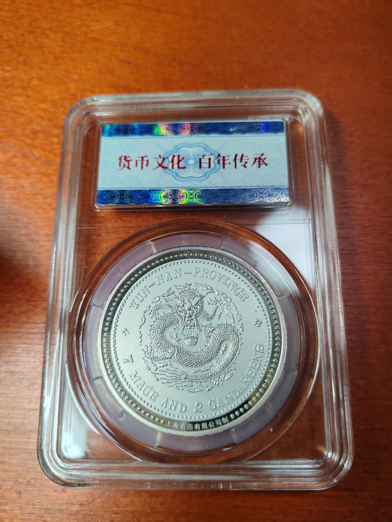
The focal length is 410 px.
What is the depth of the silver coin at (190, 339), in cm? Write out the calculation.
Endpoints: (190, 248), (190, 431)
True size ≈ 3.9 cm
Size in the image = 431 - 248 = 183 px
Distance from the camera = focal length · true size / size in the image = 410 · 3.9 / 183 = 8.7 cm
